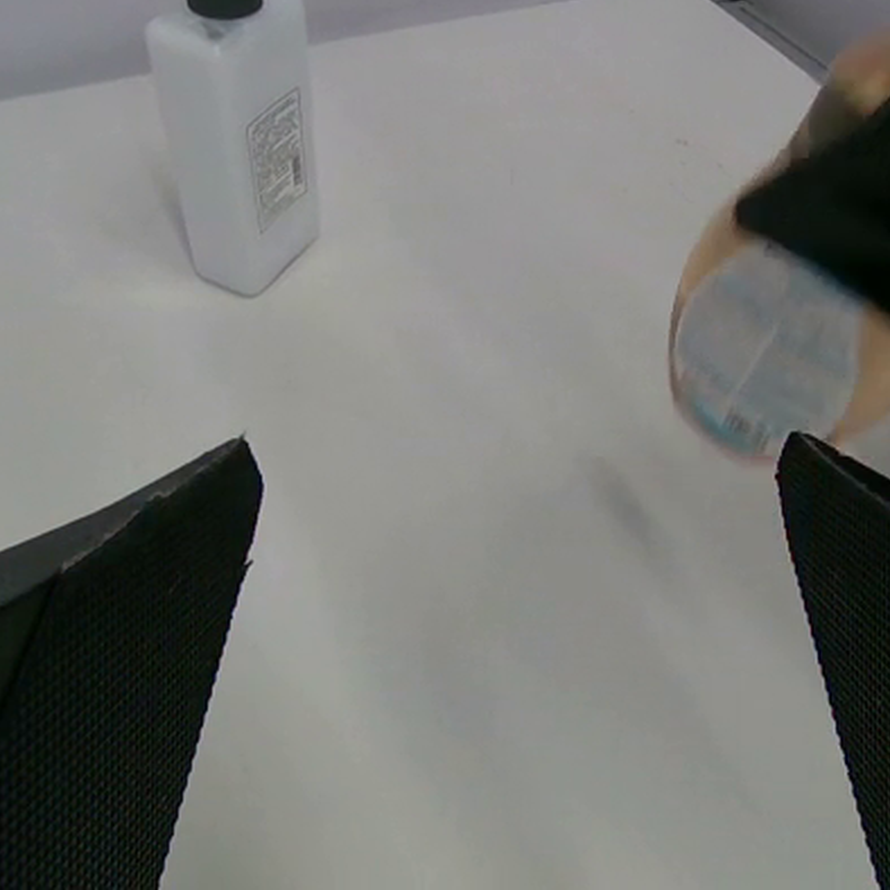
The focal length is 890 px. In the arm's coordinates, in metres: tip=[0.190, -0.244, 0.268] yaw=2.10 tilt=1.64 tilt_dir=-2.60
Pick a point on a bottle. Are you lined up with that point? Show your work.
Bottle: at (231, 59)
Where the gripper would land if lowered vertically: (441, 867)
Gap right in the image ≈ -0.126 m
Gap up in the image ≈ 0.297 m
Image right, in the arm's axes = (cos(yaw), sin(yaw)) = (cos(2.10), sin(2.10)) = (-0.505, 0.863)
Image up, in the arm's axes = (-sin(yaw), cos(yaw)) = (-0.863, -0.505)
Move = gap right · image right + gap up · image up = -0.126 · (-0.505, 0.863) + 0.297 · (-0.863, -0.505) = (-0.193, -0.259) m
New position = tip + move = (0.190, -0.244) + (-0.193, -0.259) = (-0.003, -0.503) m
Length of the move = √((-0.193)² + (-0.259)²) = 0.323 m
Lined up (within 0.02 m)? 0.323 ≥ 0.02, so no
